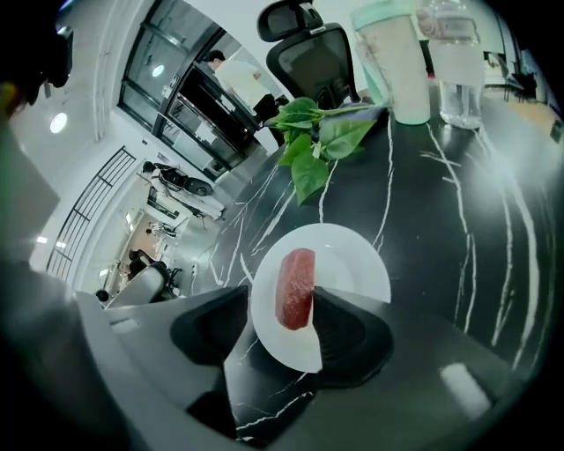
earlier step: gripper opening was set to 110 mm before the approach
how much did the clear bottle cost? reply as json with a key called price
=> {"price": "can't tell from the photo"}
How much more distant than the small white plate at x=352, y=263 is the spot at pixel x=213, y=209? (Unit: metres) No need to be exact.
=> Approximately 2.2 meters
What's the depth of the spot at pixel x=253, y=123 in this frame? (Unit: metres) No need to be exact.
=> Approximately 2.7 meters
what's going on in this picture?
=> a gripper is reaching over a dark marbled table toward a reddish block-like item on a white plate, with people and office furniture in the background.
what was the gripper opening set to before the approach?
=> it was set to 110 mm.
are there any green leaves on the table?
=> yes, there are
